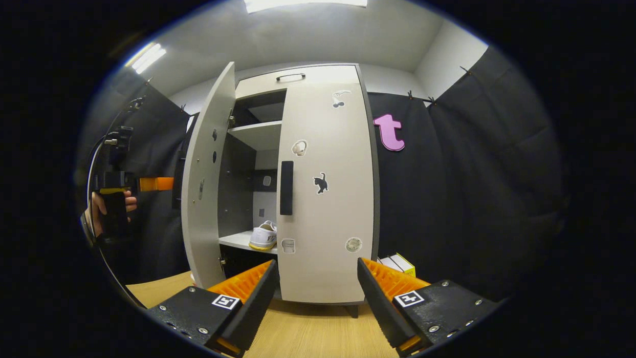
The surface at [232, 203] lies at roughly 0.587 meters from the camera.
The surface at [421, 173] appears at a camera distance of 0.842 meters.
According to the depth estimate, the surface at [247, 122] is 0.661 meters from the camera.
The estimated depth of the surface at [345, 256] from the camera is 0.374 meters.
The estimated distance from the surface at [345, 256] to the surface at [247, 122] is 0.715 meters.
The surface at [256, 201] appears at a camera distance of 0.756 meters.
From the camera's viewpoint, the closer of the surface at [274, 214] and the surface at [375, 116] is the surface at [274, 214].
